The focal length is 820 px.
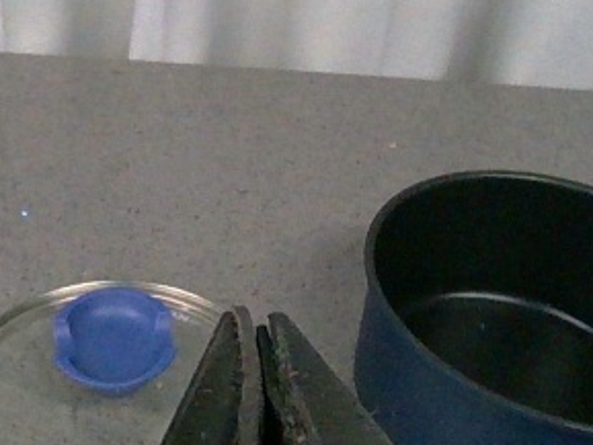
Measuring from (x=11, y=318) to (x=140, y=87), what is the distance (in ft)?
1.002

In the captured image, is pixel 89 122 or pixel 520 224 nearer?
pixel 520 224

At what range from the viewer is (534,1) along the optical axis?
0.703 m

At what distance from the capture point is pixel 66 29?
69.8 centimetres

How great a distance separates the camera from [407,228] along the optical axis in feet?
1.430

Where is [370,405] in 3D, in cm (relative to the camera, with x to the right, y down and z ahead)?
(3.3, 8.5, 40.0)

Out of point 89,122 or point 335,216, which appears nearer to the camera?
point 335,216

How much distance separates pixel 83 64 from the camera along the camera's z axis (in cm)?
71.2

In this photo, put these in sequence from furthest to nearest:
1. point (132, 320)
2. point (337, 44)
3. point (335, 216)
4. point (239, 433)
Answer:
1. point (337, 44)
2. point (335, 216)
3. point (132, 320)
4. point (239, 433)

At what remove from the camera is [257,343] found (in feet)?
0.304

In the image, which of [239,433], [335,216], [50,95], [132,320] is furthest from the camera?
[50,95]

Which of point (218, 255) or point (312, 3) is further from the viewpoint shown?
point (312, 3)

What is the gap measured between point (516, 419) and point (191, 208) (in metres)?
0.279

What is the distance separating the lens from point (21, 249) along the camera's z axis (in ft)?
1.607

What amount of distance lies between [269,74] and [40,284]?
32.9cm

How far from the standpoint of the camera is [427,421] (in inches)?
14.07

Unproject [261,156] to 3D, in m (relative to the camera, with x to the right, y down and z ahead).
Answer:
(-0.027, -0.049, 0.605)

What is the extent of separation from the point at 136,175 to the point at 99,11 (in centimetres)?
21.6

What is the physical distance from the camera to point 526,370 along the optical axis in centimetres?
45.3

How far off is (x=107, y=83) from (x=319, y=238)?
268 millimetres

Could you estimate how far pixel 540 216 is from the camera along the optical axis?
455 mm

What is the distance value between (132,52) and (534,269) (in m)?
0.406

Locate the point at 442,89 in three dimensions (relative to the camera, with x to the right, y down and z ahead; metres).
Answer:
(0.123, -0.116, 0.725)
